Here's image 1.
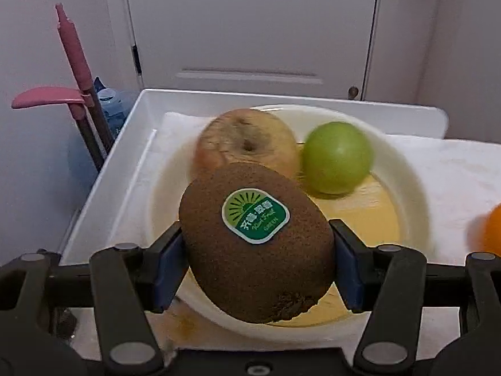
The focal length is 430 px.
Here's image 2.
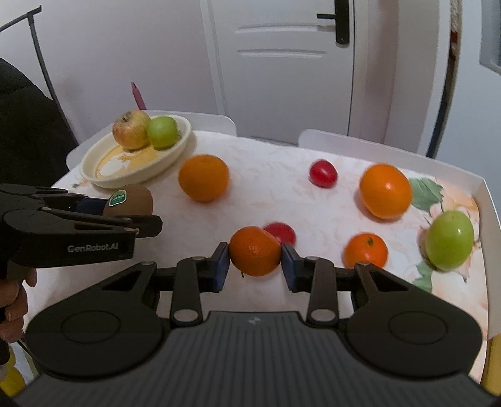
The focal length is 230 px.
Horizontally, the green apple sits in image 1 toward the right.
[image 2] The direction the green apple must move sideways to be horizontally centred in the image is right.
